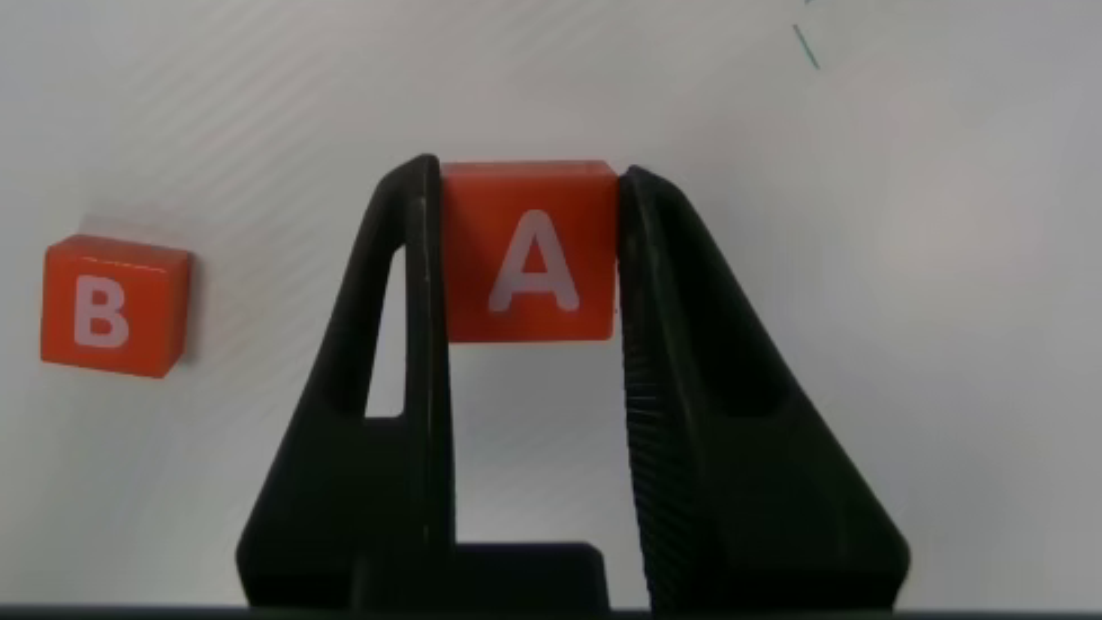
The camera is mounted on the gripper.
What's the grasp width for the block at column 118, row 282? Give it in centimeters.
Maybe 3.3 centimeters.

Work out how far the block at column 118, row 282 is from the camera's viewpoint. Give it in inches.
I'd say 6.7 inches.

